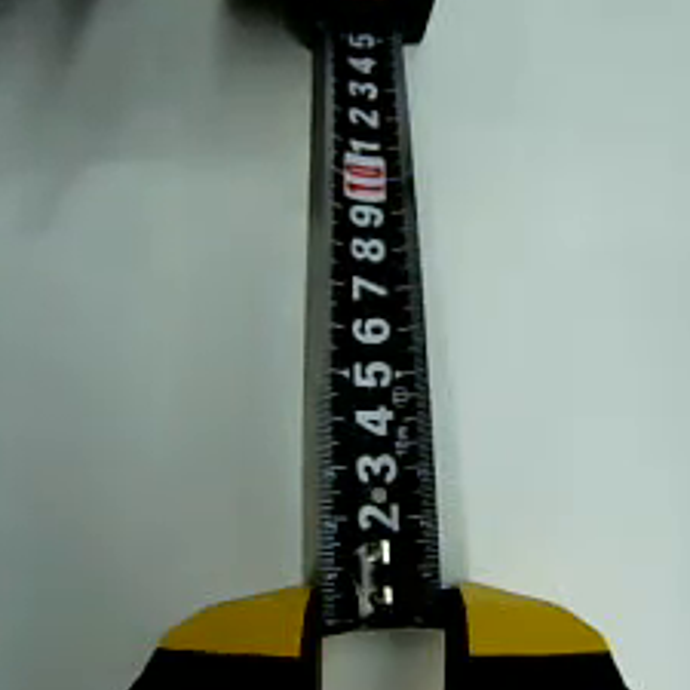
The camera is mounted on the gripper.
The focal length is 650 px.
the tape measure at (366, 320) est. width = 0.02 metres
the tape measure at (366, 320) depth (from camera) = 0.13 metres
